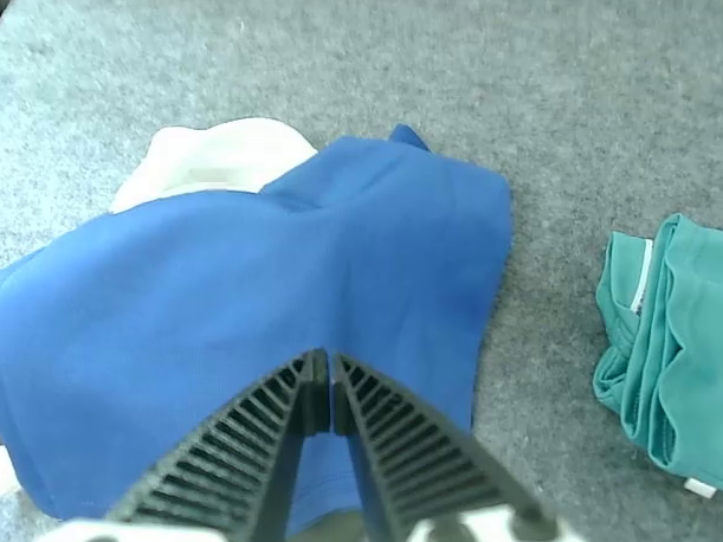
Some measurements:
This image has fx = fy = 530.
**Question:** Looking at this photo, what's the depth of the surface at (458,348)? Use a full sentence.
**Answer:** From the viewpoint of this photo, the surface at (458,348) is 0.293 m away.

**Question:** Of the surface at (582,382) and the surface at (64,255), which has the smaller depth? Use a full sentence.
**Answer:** Measured from the camera, the closer of the surface at (582,382) and the surface at (64,255) is the surface at (64,255).

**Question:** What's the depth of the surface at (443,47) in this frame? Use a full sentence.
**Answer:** From the lens, the surface at (443,47) is about 0.387 m away.

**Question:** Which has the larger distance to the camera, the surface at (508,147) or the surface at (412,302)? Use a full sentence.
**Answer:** When the surface at (508,147) and the surface at (412,302) are compared by camera distance, the farther is the surface at (508,147).

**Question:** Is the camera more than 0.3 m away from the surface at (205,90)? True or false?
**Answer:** true

